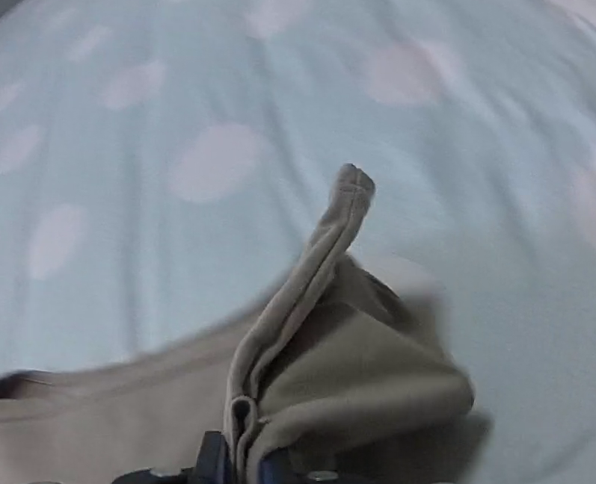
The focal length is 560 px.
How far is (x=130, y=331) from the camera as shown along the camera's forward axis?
30.6cm

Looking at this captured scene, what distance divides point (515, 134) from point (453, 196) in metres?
0.055

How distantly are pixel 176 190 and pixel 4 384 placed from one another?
0.570ft

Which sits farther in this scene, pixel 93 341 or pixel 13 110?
pixel 13 110

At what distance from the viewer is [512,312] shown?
0.781 ft

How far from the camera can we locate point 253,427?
129 millimetres

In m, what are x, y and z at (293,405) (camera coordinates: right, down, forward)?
(-0.001, 0.041, 0.137)

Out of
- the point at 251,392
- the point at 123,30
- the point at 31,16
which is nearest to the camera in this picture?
the point at 251,392

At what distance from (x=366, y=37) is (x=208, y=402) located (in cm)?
27.0

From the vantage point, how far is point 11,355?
0.340 meters

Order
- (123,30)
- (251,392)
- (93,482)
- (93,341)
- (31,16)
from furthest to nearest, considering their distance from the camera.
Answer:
1. (31,16)
2. (123,30)
3. (93,341)
4. (93,482)
5. (251,392)

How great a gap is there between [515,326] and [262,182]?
6.61 inches

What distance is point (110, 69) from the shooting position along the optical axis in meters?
0.522

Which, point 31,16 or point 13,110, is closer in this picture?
point 13,110

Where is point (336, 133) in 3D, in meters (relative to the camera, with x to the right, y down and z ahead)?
(0.023, -0.066, 0.332)

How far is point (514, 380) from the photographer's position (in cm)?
22.0

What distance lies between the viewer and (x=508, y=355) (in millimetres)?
228

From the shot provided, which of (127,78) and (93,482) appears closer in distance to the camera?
(93,482)

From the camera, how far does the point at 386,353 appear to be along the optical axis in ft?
0.508

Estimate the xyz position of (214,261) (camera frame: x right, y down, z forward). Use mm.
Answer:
(-46, 10, 310)

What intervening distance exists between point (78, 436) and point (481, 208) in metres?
0.250

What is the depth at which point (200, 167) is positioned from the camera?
0.364m

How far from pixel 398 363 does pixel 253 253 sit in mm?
158
